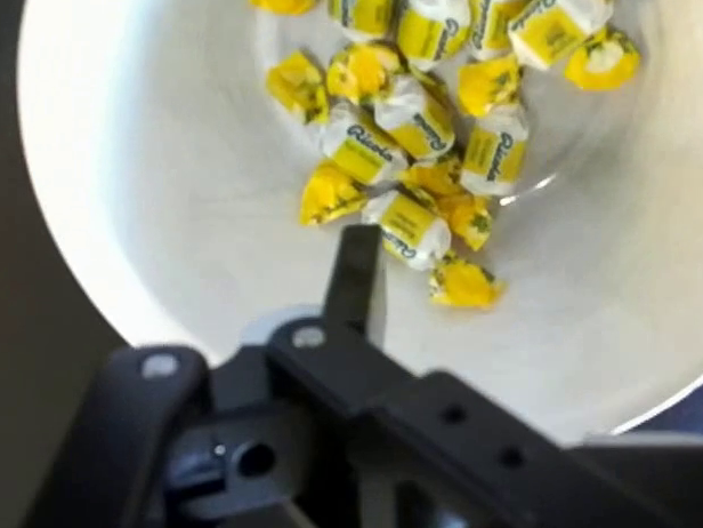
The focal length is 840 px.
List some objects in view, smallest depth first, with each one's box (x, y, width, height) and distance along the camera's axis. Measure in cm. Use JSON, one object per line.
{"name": "yellow wrapped candy", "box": [456, 55, 66, 63], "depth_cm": 20.9}
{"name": "yellow wrapped candy", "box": [326, 42, 79, 62], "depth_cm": 20.9}
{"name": "yellow wrapped candy", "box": [564, 26, 77, 65], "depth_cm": 21.0}
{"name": "yellow wrapped candy", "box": [374, 75, 82, 86], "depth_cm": 21.4}
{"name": "yellow wrapped candy", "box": [461, 103, 69, 94], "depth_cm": 22.0}
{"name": "yellow wrapped candy", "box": [429, 254, 77, 55], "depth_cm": 22.2}
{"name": "yellow wrapped candy", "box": [265, 51, 65, 74], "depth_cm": 22.3}
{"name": "yellow wrapped candy", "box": [299, 161, 68, 65], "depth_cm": 22.3}
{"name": "yellow wrapped candy", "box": [435, 193, 58, 58], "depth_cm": 22.8}
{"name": "yellow wrapped candy", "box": [399, 150, 67, 51], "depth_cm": 22.9}

